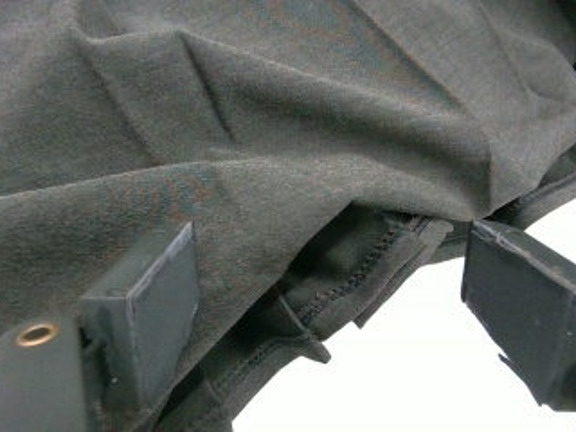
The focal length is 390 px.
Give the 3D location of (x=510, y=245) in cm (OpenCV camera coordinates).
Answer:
(4.7, 0.6, 8.1)

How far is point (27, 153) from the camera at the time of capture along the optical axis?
5.14 inches

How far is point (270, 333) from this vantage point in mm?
140

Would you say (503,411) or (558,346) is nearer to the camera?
(558,346)

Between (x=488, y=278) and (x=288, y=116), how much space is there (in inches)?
3.99

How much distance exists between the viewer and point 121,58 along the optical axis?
14.0 cm

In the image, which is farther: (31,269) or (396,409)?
(396,409)

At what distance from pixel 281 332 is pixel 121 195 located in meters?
0.07

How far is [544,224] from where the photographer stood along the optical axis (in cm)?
26.9

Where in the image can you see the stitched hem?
(351,270)

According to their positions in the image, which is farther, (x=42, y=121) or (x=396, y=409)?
(x=396, y=409)

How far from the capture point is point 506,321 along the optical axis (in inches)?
3.19

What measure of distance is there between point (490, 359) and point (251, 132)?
0.18 metres

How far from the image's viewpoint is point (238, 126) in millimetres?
158

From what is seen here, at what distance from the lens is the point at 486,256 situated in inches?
3.45

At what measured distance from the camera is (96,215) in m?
0.11

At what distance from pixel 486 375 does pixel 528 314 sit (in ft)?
0.54

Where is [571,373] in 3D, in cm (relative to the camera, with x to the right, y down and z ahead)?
(5.0, 2.8, 6.7)
